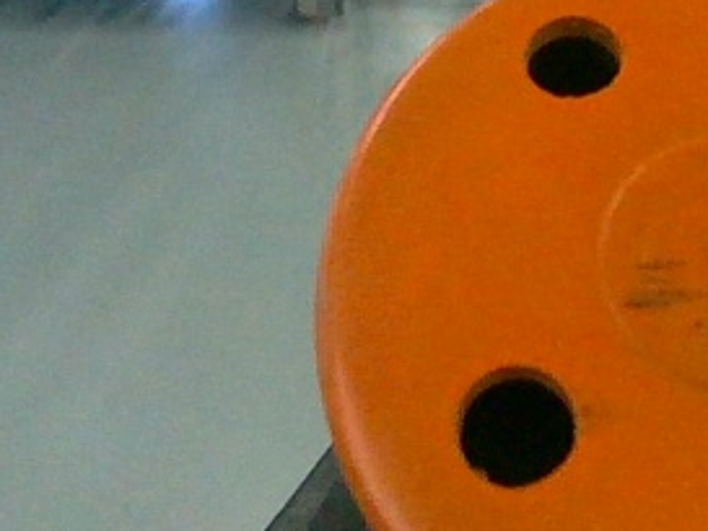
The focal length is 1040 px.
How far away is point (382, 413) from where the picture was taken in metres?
0.08

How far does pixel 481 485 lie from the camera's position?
0.252 feet

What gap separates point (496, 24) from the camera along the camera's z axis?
8.0 cm

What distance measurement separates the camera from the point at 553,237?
0.270 ft

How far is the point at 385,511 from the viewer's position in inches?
2.95

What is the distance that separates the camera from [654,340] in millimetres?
80
